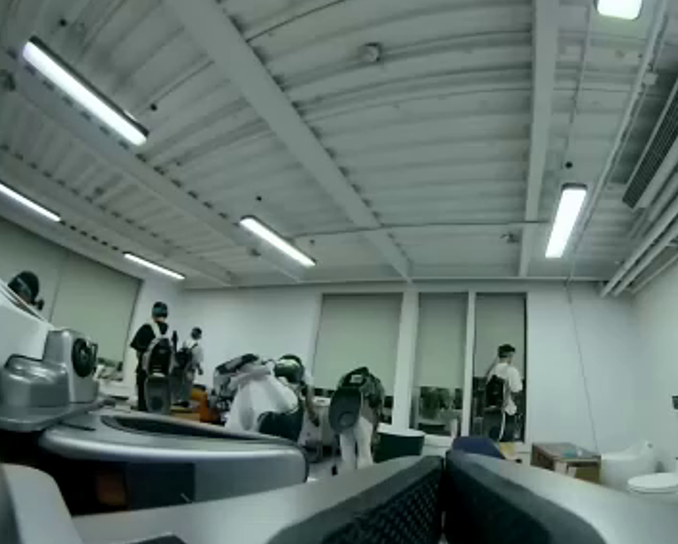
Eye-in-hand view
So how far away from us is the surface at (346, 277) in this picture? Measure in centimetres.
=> The depth is 475.4 centimetres.
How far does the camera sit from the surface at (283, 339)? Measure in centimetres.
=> I'd estimate 500.2 centimetres.
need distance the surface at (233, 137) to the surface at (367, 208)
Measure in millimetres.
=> 1415 millimetres or so.
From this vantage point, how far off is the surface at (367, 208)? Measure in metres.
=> I'd say 3.080 metres.
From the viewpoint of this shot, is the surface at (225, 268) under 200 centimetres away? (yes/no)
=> No.
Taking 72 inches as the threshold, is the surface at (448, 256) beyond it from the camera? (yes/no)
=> Yes.
